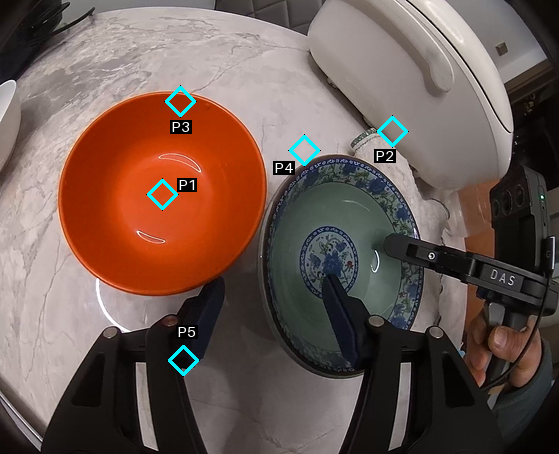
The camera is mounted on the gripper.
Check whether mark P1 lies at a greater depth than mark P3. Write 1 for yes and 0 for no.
1
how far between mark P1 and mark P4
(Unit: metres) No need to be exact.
Roughly 0.13 m.
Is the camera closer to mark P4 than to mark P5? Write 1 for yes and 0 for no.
0
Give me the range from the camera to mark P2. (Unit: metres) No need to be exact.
0.20 m or so.
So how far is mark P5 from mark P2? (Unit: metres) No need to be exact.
Estimated: 0.26 m.
